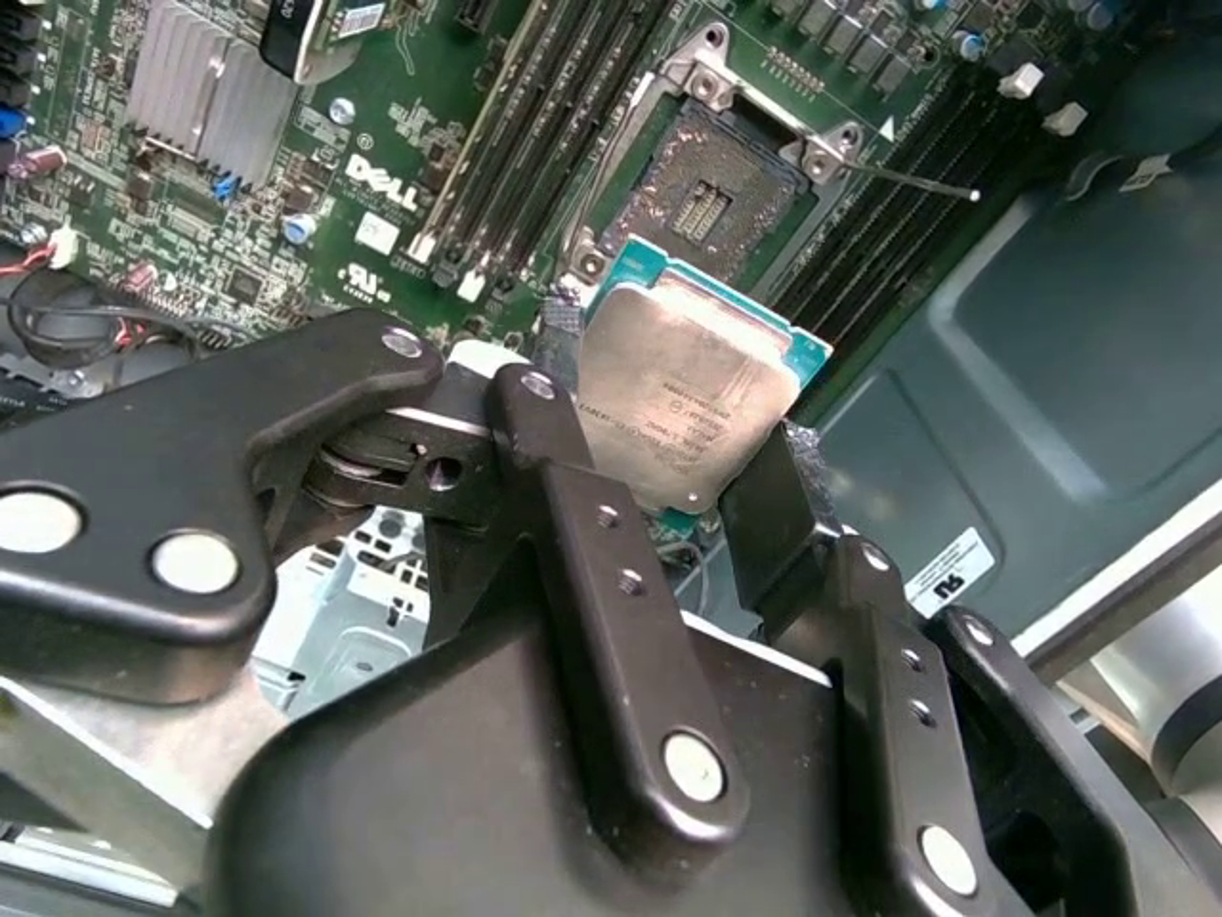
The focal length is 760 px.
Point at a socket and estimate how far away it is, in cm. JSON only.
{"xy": [736, 182], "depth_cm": 26.0}
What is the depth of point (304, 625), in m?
0.283
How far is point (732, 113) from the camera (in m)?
0.247
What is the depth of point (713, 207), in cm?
26.5
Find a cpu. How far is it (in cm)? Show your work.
Pixel: (690, 394)
Opposite edges: (581, 334), (762, 441)
Size in the image = √((762 − 581)² + (441 − 334)²) = 210 px
True size ≈ 4.1 cm
Distance = focal length × true size / size in the image = 760 × 4.1 / 210 = 14.8 cm
